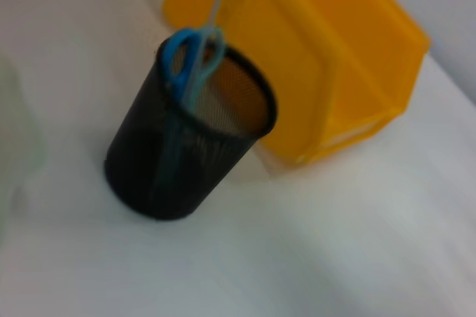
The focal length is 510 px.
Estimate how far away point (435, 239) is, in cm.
49.1
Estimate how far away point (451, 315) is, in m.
0.444
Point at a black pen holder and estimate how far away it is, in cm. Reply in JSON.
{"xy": [184, 142], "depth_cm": 29.4}
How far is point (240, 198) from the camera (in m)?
0.402
